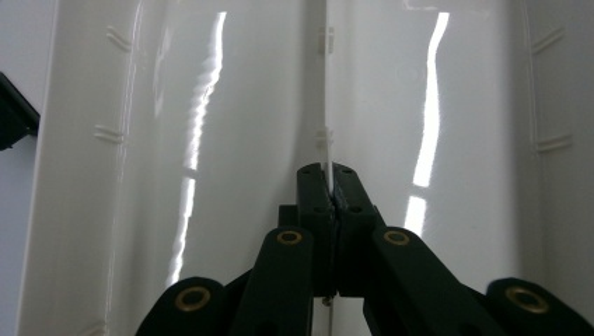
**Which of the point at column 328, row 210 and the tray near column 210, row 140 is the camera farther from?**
the tray near column 210, row 140

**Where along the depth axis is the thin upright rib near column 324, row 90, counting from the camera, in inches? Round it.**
7 in

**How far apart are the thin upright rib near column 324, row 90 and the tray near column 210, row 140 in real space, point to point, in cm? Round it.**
7 cm

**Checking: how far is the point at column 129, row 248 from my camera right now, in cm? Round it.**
17 cm

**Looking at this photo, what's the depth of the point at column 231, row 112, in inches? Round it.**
7 in

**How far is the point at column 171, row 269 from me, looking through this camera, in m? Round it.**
0.17 m

